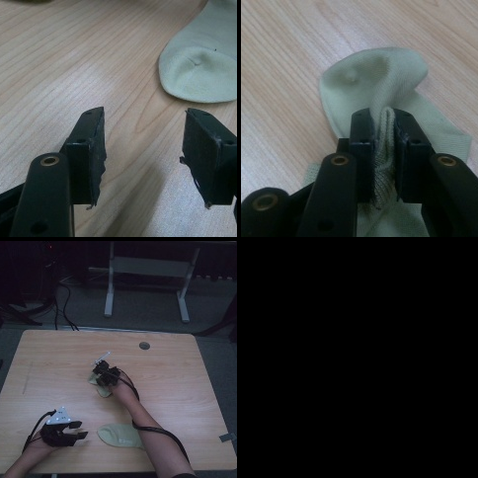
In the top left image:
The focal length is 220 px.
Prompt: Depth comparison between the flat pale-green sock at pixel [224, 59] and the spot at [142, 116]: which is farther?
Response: flat pale-green sock at pixel [224, 59]

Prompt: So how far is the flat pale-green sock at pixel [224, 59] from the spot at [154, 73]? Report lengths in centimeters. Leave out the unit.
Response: 5.4

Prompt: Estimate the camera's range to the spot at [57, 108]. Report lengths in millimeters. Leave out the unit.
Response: 129

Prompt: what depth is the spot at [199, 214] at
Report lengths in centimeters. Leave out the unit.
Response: 10.8

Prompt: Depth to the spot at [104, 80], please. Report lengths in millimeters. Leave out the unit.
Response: 146

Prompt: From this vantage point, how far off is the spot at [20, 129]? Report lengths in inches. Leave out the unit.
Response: 4.6

